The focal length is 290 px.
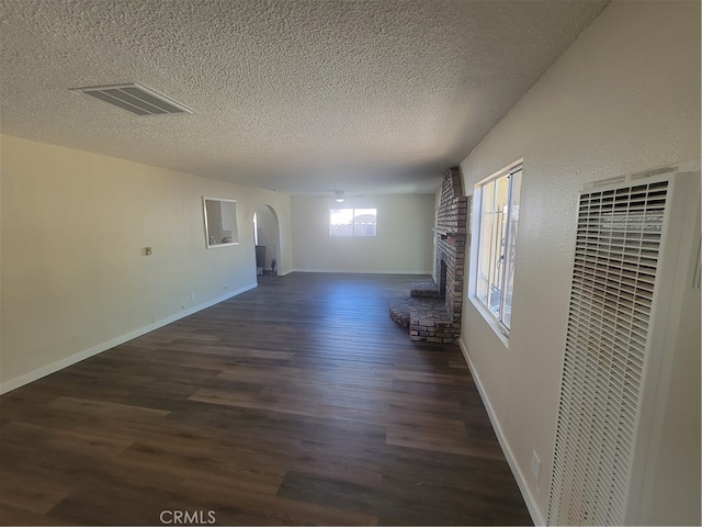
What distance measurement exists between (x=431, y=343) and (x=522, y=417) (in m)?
2.04

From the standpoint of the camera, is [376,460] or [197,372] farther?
[197,372]

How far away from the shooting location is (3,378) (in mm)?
2629

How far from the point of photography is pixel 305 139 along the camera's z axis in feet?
8.70

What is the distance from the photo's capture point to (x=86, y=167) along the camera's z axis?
3.19m

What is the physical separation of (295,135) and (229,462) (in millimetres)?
2508

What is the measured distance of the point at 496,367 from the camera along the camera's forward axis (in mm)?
2178

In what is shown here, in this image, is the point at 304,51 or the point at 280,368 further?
the point at 280,368

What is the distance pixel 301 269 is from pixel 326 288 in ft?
8.12

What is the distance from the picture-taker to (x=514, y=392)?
1.80 m

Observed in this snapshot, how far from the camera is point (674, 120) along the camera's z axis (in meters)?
0.77

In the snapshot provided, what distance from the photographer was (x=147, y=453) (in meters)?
1.93

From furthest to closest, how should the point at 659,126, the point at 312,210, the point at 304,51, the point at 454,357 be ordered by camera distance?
the point at 312,210 > the point at 454,357 > the point at 304,51 > the point at 659,126

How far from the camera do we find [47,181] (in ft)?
9.42

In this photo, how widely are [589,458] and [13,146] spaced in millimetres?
4505

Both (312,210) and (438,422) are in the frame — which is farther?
(312,210)

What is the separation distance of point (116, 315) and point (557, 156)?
4.74m

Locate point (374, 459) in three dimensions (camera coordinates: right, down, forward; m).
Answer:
(0.15, 1.28, 1.88)

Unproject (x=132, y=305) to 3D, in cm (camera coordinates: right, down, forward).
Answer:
(-294, 57, 387)

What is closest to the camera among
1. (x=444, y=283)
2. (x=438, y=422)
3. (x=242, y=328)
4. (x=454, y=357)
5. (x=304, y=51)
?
(x=304, y=51)

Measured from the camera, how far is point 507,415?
1927 millimetres

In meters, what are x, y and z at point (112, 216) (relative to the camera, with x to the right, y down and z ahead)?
(-2.92, -0.57, 3.53)

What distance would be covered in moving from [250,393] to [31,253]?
2.53 metres
